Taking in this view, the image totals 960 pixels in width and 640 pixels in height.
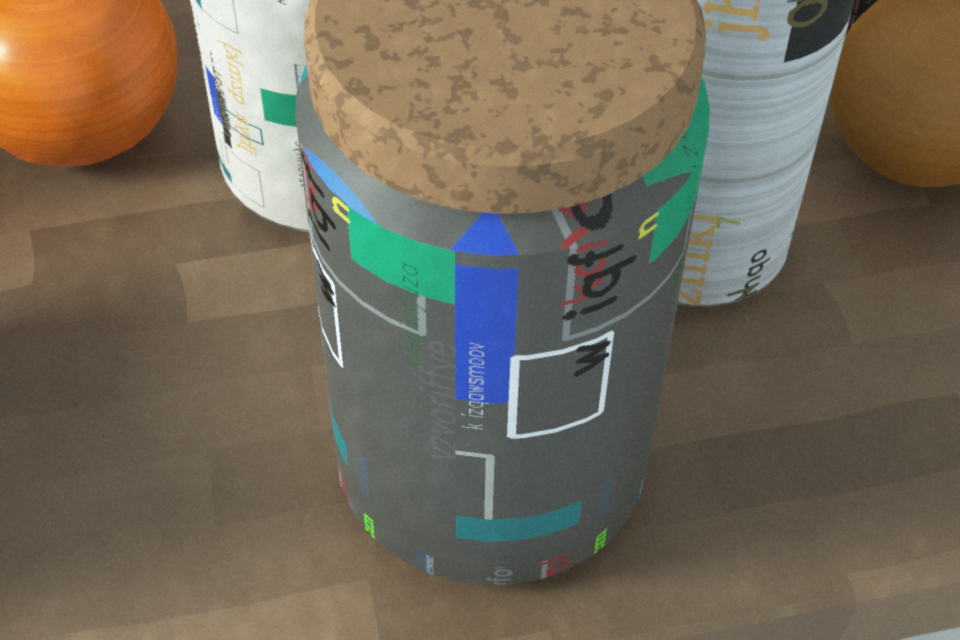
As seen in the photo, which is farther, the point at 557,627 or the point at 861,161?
the point at 861,161

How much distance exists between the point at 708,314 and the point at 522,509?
0.107 metres

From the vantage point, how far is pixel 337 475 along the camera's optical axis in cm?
36.0

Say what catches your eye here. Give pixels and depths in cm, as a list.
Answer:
- jar (498, 263): 24.7 cm

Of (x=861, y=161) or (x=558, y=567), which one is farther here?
(x=861, y=161)

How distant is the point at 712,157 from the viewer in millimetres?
346

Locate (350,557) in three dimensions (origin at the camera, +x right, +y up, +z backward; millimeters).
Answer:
(-31, -56, -346)

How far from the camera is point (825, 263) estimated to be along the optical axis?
1.328 feet

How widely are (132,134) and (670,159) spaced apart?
0.656 ft

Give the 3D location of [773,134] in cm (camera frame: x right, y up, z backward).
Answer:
(6.8, 4.3, -34.2)

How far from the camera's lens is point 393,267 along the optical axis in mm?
256

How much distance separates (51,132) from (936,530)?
0.249 m

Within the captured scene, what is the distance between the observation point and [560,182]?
23.8 centimetres

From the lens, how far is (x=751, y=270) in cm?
38.2

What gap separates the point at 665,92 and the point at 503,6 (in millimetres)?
34

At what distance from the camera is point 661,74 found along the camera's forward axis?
0.803 ft

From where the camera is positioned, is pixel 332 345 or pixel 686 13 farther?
pixel 332 345

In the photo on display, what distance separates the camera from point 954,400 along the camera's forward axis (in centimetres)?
37.6
